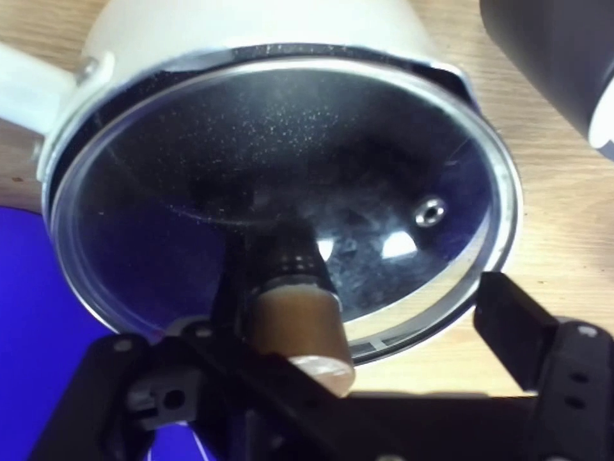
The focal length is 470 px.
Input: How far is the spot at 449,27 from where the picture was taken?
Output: 214mm
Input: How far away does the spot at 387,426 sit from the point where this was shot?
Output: 88mm
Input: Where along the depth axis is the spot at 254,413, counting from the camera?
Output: 90mm
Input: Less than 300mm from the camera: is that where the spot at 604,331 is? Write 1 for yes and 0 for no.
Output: 1
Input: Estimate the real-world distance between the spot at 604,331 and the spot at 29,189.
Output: 263mm
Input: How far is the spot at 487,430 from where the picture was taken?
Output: 89mm
